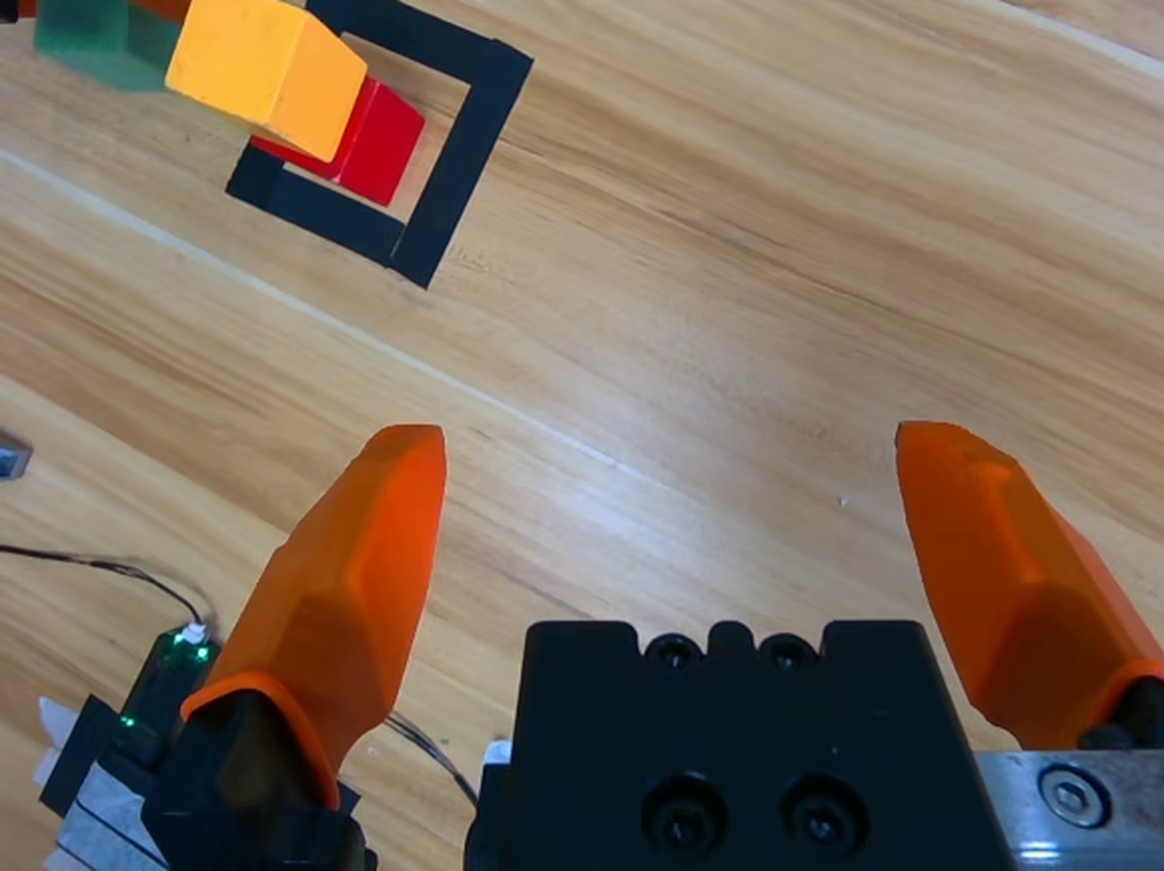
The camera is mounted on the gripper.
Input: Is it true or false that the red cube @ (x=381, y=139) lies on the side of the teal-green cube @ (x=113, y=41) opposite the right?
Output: false
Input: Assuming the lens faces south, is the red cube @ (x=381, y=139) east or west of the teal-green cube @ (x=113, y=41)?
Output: west
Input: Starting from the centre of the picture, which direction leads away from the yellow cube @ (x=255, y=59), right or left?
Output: right
